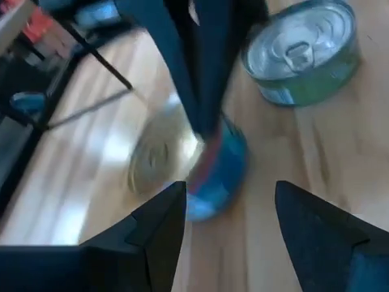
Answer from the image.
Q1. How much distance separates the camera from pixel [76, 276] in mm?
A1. 36 mm

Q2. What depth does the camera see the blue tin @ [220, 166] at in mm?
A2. 162 mm

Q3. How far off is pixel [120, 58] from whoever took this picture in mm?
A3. 459 mm

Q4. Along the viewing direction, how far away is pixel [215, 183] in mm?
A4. 163 mm

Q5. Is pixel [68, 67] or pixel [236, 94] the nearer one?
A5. pixel [236, 94]

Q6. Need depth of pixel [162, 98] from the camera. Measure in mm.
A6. 313 mm

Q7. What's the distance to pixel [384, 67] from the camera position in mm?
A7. 174 mm

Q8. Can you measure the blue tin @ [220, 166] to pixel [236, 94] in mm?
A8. 106 mm

